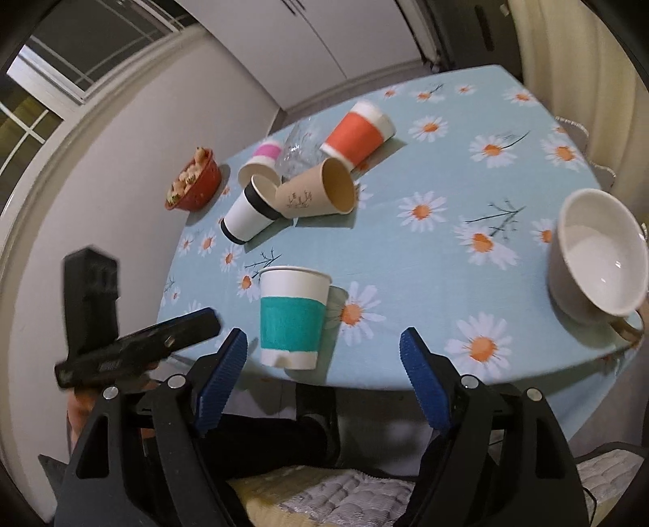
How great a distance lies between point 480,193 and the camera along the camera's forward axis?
0.722 feet

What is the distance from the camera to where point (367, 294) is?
248 millimetres

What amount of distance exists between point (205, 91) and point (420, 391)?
4.723 ft

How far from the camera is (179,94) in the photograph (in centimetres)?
80.0

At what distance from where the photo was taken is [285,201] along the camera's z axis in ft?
0.997

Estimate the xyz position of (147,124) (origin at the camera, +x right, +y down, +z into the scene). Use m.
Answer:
(-0.687, -0.572, 0.675)

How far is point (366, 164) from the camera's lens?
0.321m

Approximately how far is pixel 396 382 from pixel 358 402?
464 mm

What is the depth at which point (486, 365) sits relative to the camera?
0.532 ft

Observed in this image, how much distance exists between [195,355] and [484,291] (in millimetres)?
407

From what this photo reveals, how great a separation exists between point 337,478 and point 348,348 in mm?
352

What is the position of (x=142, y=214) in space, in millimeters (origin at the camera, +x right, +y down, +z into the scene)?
(-619, -193, 688)

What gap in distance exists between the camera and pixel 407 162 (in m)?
0.286

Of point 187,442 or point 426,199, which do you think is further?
point 426,199

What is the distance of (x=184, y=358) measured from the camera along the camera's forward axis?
0.389 metres

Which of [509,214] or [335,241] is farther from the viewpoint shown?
[335,241]

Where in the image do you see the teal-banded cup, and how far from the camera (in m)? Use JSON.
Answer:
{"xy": [292, 318], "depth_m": 0.215}

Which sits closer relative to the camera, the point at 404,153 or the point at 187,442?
the point at 187,442
